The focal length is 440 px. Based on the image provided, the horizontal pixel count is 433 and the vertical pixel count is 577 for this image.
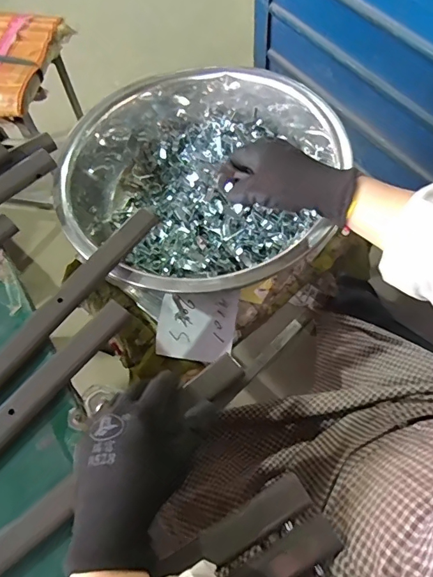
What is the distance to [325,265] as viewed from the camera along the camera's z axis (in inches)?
25.52

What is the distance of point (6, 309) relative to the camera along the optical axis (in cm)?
46.9

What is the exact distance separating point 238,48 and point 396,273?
138.7 cm

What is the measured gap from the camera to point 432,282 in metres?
0.38

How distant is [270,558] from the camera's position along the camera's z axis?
34.0 cm

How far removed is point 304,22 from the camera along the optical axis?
1078mm

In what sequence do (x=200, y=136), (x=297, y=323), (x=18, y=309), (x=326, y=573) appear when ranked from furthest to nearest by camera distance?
1. (x=297, y=323)
2. (x=200, y=136)
3. (x=18, y=309)
4. (x=326, y=573)

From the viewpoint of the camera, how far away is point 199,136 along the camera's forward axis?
2.224 feet

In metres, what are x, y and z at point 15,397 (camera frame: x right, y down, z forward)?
(-0.187, 0.102, 0.408)

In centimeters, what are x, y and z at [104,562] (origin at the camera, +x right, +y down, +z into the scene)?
(-7.8, 19.0, 30.5)

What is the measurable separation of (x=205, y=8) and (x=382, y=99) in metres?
1.07

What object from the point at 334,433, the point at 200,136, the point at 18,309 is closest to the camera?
the point at 18,309

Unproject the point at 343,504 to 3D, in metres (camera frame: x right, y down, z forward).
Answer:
(0.110, 0.188, 0.381)

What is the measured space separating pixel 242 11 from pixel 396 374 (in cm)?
142.9

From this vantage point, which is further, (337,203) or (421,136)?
(421,136)

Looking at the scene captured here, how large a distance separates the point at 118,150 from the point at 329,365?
1.642 feet

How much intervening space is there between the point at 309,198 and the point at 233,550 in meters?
0.31

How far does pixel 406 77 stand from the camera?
93.3 centimetres

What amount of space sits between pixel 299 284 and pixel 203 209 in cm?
17.1

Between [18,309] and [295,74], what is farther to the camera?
[295,74]

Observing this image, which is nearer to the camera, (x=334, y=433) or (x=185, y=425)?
(x=185, y=425)

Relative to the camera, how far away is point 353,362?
67.2cm

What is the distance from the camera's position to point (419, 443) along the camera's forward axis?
387 mm
